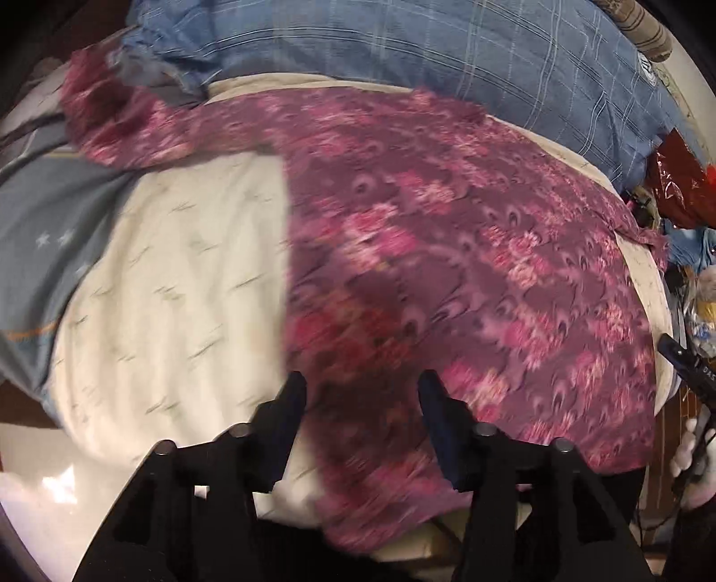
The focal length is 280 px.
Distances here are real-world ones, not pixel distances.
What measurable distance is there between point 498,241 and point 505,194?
75mm

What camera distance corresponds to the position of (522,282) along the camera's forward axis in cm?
19.1

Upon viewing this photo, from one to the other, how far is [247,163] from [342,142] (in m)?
0.09

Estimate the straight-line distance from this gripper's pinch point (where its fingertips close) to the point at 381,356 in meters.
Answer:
0.03

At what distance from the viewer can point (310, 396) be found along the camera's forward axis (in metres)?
0.14

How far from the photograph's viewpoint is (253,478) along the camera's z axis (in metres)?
0.06

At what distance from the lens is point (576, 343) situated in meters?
0.18

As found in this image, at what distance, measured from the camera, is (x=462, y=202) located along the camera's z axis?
0.705 ft

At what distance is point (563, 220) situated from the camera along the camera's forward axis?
0.809 ft

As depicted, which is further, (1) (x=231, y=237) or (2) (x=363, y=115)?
(2) (x=363, y=115)

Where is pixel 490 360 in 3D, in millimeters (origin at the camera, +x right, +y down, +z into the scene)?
(84, 37, 160)

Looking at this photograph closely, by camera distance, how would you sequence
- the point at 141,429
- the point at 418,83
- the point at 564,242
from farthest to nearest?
the point at 418,83, the point at 564,242, the point at 141,429

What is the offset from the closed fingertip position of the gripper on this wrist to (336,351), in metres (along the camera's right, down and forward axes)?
(-0.012, -0.008, 0.018)

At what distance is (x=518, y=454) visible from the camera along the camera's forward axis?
0.06 meters

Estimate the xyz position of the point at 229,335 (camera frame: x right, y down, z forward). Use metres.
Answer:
(-0.076, 0.020, 0.150)

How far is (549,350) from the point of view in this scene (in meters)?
0.17

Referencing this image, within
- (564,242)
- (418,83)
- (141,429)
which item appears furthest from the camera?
(418,83)

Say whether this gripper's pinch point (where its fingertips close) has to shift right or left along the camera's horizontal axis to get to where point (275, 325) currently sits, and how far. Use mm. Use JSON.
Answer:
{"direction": "left", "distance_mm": 48}

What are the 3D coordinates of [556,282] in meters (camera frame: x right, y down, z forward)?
(0.177, -0.017, 0.201)

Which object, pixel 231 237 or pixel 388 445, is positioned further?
pixel 231 237

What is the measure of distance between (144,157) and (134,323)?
0.580 feet

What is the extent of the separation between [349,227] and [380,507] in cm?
17.5

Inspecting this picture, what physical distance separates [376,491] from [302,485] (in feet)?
0.13

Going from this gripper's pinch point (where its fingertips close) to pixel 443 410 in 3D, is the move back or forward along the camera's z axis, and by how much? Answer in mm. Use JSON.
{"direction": "back", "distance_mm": 44}

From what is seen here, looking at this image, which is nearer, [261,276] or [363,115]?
[261,276]

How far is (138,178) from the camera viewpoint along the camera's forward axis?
0.19m

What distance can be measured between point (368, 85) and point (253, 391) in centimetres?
42.8
